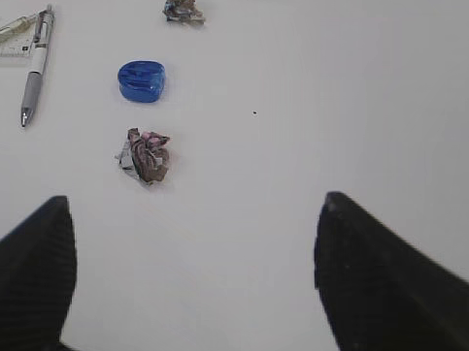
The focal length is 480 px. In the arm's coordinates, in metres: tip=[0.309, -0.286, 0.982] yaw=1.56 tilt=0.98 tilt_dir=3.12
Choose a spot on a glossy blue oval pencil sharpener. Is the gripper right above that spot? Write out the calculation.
Glossy blue oval pencil sharpener: pixel (141, 78)
Where the gripper would land: (181, 328)
Error right in the image ≈ -0.036 m
Error up in the image ≈ 0.203 m
Image right, in the arm's axes = (cos(yaw), sin(yaw)) = (cos(1.56), sin(1.56)) = (0.011, 1.000)
Image up, in the arm's axes = (-sin(yaw), cos(yaw)) = (-1.000, 0.011)
Move = error right × image right + error up × image up = -0.036 × (0.011, 1.000) + 0.203 × (-1.000, 0.011) = (-0.203, -0.034) m
New position = tip + move = (0.309, -0.286) + (-0.203, -0.034) = (0.106, -0.320) m
Length of the move = √((-0.203)² + (-0.034)²) = 0.206 m
Lined up (within 0.02 m)? 0.206 ≥ 0.02, so no
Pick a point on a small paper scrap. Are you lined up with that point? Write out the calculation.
Small paper scrap: pixel (180, 9)
Where the gripper would land: (181, 328)
Error right in the image ≈ -0.002 m
Error up in the image ≈ 0.287 m
Image right, in the arm's axes = (cos(yaw), sin(yaw)) = (cos(1.56), sin(1.56)) = (0.011, 1.000)
Image up, in the arm's axes = (-sin(yaw), cos(yaw)) = (-1.000, 0.011)
Move = error right × image right + error up × image up = -0.002 × (0.011, 1.000) + 0.287 × (-1.000, 0.011) = (-0.287, 0.001) m
New position = tip + move = (0.309, -0.286) + (-0.287, 0.001) = (0.022, -0.285) m
Length of the move = √((-0.287)² + 0.001²) = 0.287 m
Lined up (within 0.02 m)? 0.287 ≥ 0.02, so no
